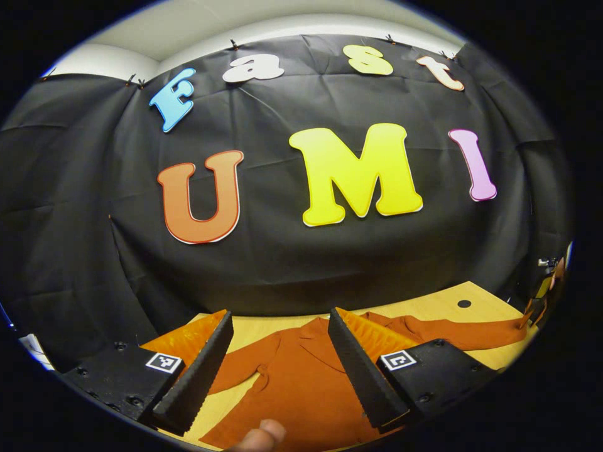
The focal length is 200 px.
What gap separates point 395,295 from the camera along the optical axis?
22.77 inches

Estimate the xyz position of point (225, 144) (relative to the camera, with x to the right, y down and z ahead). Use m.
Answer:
(-0.227, -0.288, 0.541)

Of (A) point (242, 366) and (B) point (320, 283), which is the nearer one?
(A) point (242, 366)

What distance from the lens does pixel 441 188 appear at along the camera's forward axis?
1.621ft

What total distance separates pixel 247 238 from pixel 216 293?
254 millimetres

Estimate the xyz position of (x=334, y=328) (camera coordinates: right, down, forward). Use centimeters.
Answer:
(2.6, 8.4, 12.8)

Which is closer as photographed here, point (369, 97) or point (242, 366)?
point (242, 366)

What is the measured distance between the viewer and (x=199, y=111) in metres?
0.529

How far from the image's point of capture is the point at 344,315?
13.1 centimetres

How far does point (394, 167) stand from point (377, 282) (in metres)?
0.386

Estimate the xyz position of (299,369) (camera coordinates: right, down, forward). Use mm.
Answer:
(5, 373, 351)

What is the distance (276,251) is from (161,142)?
612 mm

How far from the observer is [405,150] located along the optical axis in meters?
0.502

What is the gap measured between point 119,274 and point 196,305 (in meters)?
0.346

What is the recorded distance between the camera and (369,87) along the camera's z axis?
1.675 feet

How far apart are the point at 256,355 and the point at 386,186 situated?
61.9 cm

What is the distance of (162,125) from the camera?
536mm

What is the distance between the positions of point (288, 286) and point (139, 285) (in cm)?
59.0

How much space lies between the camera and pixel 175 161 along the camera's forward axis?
21.37 inches

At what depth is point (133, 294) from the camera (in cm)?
53.0
